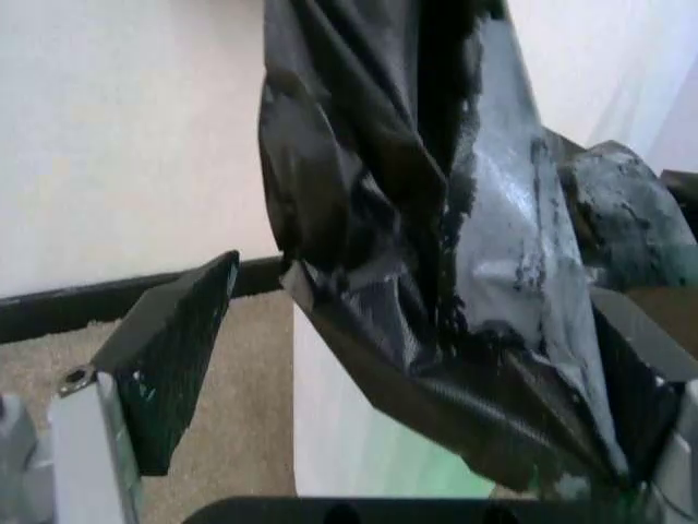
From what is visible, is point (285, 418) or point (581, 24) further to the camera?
point (581, 24)

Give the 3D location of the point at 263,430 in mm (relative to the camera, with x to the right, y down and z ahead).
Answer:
(-109, 160, 452)

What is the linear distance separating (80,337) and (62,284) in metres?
0.060

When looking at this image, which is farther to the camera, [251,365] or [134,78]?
[251,365]

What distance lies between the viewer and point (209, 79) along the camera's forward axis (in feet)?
1.464

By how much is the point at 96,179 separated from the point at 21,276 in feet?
0.451

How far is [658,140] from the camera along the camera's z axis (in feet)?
2.624

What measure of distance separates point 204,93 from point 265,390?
1.008 ft

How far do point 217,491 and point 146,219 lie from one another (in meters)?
0.287

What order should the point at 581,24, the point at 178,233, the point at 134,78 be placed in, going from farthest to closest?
1. the point at 581,24
2. the point at 178,233
3. the point at 134,78

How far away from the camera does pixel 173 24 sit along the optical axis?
0.406m

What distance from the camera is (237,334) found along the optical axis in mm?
548

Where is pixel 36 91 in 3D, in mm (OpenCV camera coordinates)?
(-338, -141, 378)

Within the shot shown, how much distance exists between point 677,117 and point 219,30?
0.940 metres

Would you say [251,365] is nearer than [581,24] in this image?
Yes

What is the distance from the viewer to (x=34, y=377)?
439mm

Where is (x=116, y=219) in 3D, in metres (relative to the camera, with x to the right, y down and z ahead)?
(-0.311, -0.045, 0.468)

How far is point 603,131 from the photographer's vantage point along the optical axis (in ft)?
2.825

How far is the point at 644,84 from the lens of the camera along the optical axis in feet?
2.795

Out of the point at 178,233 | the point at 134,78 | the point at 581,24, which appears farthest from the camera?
the point at 581,24

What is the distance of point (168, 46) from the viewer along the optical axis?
413 mm

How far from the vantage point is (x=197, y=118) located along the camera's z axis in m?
0.460

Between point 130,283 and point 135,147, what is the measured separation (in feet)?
0.507
